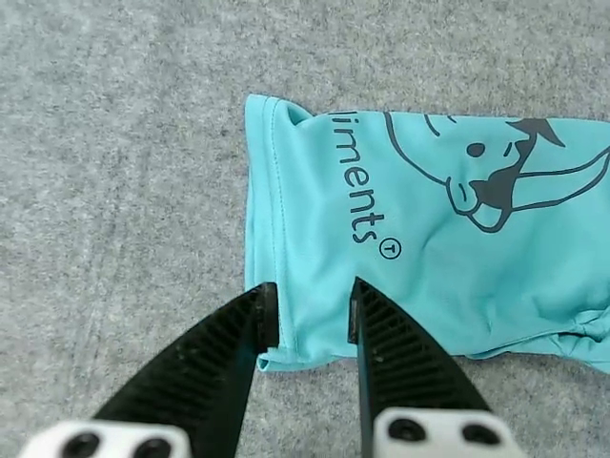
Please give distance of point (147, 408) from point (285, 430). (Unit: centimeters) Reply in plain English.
The estimated distance from point (285, 430) to point (147, 408) is 17.5 cm.
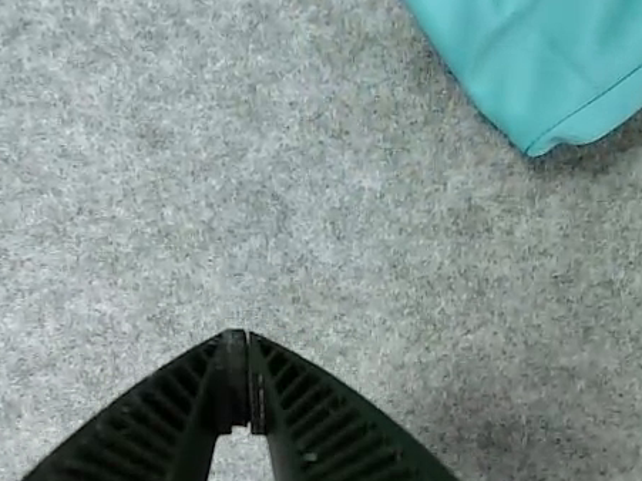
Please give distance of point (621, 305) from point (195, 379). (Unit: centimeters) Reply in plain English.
The estimated distance from point (195, 379) to point (621, 305) is 18.2 cm.
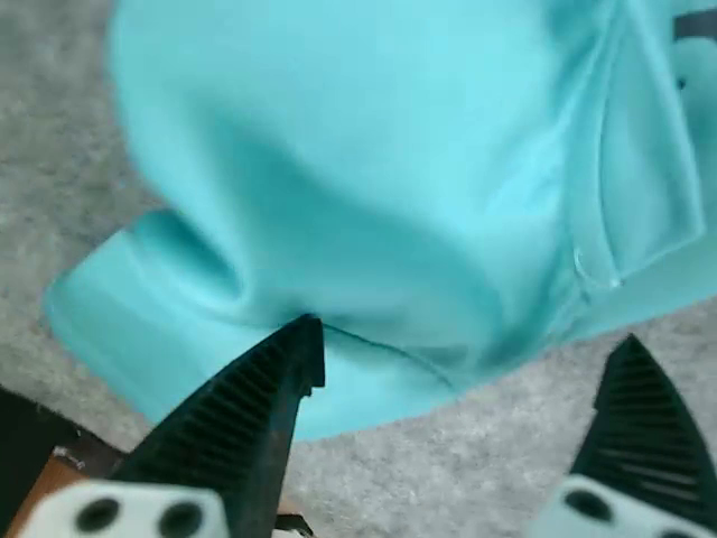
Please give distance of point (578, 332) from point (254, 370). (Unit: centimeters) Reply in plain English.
The estimated distance from point (254, 370) to point (578, 332) is 8.8 cm.
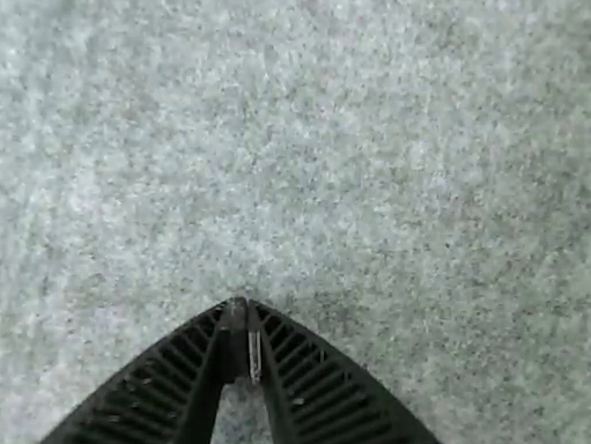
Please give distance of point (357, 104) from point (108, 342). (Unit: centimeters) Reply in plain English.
The estimated distance from point (108, 342) to point (357, 104) is 8.0 cm.
